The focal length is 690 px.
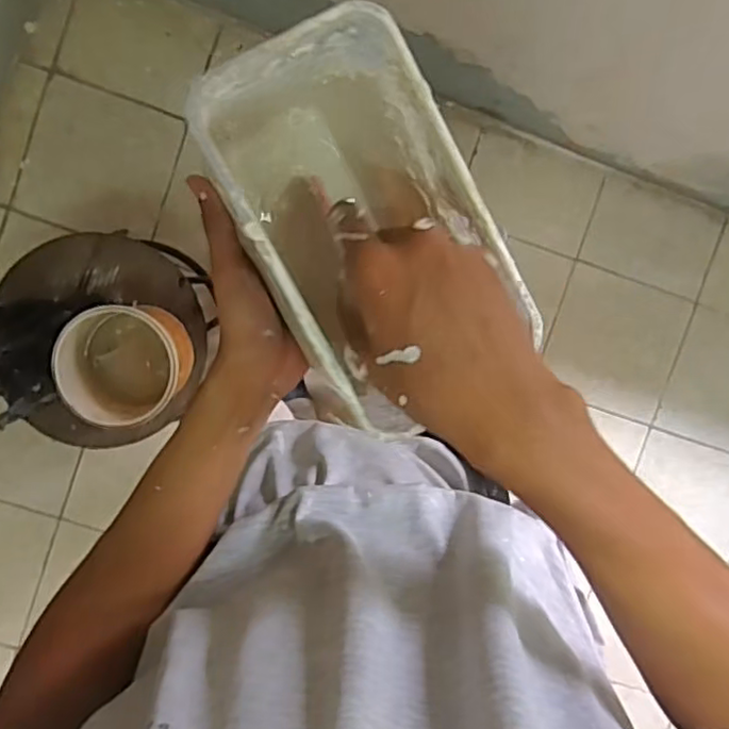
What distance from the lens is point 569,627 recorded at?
450 mm

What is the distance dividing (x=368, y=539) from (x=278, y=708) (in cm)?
15.0

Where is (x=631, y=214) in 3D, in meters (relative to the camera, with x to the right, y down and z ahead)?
(0.602, -0.341, 1.569)

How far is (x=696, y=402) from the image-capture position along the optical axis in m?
1.641

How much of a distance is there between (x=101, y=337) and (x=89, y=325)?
3.0cm

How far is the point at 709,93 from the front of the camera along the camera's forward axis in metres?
1.164

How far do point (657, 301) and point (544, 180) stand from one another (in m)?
0.387

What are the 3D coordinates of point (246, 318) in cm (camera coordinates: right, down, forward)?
(-7.5, -2.9, 43.1)

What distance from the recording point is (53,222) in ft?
4.807

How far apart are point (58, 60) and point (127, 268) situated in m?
0.686

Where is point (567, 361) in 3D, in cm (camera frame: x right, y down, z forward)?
(47.5, -1.0, 163.3)

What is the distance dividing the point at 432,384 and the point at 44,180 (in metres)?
1.412

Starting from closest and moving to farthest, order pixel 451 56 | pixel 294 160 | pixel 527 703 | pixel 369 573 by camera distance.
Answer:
pixel 527 703 → pixel 369 573 → pixel 294 160 → pixel 451 56

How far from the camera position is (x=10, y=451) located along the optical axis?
4.775 ft

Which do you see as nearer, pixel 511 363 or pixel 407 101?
pixel 511 363

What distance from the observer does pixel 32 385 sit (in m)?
0.834

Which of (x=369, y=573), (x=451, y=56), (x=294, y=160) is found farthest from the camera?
(x=451, y=56)

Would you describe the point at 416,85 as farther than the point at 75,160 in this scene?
No

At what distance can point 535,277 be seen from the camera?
5.199ft

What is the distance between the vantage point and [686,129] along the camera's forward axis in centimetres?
125.0

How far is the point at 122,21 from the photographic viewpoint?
144.5 cm

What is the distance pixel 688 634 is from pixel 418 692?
12.8cm

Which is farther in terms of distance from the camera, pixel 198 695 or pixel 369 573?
pixel 369 573
